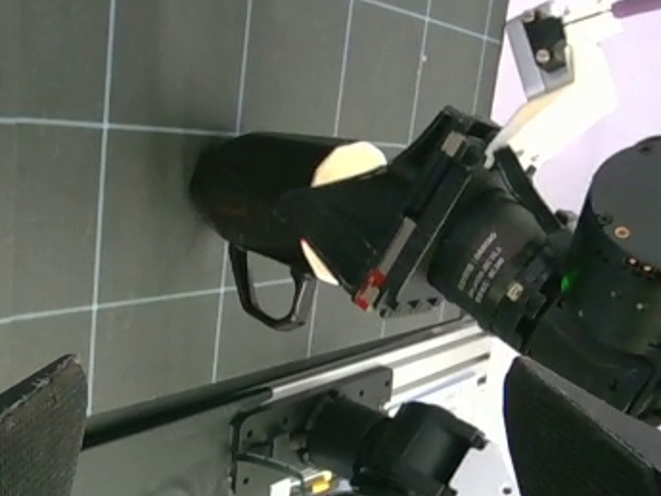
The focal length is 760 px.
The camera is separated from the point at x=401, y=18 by 63.0 centimetres.
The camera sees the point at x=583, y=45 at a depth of 32.0 centimetres.
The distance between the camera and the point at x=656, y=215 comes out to 24.5 centimetres.
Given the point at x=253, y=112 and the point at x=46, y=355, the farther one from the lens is the point at x=253, y=112.
